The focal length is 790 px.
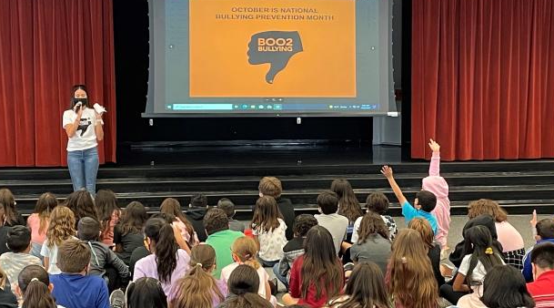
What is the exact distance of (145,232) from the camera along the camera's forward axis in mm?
4631

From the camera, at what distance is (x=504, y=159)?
1024 cm

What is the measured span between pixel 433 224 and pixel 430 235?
89 cm

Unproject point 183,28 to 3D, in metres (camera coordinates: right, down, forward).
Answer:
(-1.12, -1.49, 9.44)

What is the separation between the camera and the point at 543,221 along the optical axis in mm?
5047

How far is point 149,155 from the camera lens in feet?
36.0

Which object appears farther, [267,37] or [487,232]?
[267,37]

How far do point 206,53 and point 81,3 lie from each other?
166cm

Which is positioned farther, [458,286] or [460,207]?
[460,207]

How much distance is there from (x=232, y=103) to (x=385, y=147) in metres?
3.25

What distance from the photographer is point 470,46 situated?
10132 mm

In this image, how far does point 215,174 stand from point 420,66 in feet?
9.95

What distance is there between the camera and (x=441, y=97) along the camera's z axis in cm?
1024

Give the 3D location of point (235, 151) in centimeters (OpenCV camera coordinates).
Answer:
(-61, -3, 1149)

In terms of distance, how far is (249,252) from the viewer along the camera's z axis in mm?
4322

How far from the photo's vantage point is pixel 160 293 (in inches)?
140

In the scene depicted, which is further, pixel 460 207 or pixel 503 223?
pixel 460 207

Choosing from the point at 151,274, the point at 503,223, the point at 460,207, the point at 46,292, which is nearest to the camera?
the point at 46,292

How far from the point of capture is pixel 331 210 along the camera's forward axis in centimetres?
576

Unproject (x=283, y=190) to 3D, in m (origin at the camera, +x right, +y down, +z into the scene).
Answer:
(0.07, 0.42, 9.04)

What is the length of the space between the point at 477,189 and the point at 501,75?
1.81 meters

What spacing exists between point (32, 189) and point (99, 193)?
12.0ft

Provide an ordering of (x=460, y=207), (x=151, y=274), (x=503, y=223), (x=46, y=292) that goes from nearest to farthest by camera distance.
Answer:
(x=46, y=292)
(x=151, y=274)
(x=503, y=223)
(x=460, y=207)
